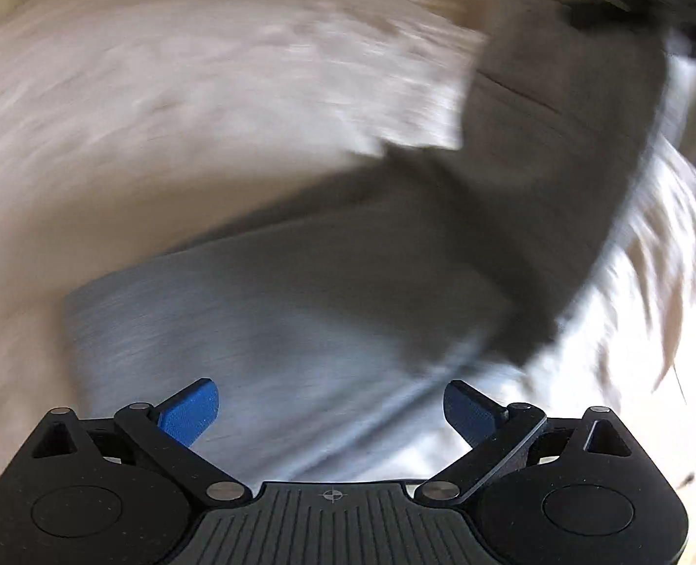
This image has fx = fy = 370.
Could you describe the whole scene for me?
A blurry piece of grey cloth, partly folded over, lies on a pale, wrinkled, fabric-like surface. At the bottom, a black two-fingered gripper with blue pads on its inner faces reaches into view. The light is brighter toward the right side.
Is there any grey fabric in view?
Yes, a piece of grey fabric lies across the middle of the view.
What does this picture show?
It shows a black gripper with blue pads above a folded grey cloth on a pale, rumpled surface.
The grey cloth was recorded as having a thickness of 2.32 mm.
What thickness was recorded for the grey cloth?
2.32 mm
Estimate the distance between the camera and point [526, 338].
around 28 centimetres
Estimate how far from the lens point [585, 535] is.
around 4 centimetres
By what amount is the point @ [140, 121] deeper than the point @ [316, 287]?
around 9 centimetres
